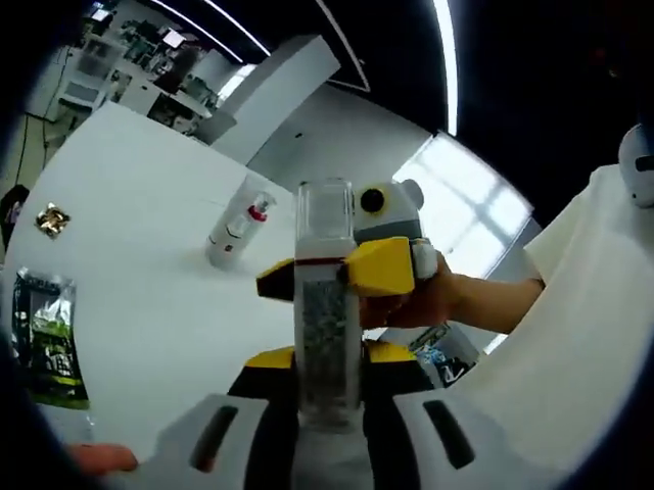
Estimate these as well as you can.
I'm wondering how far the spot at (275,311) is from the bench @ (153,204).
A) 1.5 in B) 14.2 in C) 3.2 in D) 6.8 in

B) 14.2 in

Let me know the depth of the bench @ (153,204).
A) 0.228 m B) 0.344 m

B) 0.344 m

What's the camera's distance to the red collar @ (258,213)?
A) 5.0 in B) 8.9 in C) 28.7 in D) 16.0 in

D) 16.0 in

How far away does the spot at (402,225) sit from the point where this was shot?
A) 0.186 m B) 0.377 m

A) 0.186 m

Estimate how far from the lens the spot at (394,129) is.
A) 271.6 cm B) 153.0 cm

A) 271.6 cm

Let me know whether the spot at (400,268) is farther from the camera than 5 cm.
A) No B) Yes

B) Yes

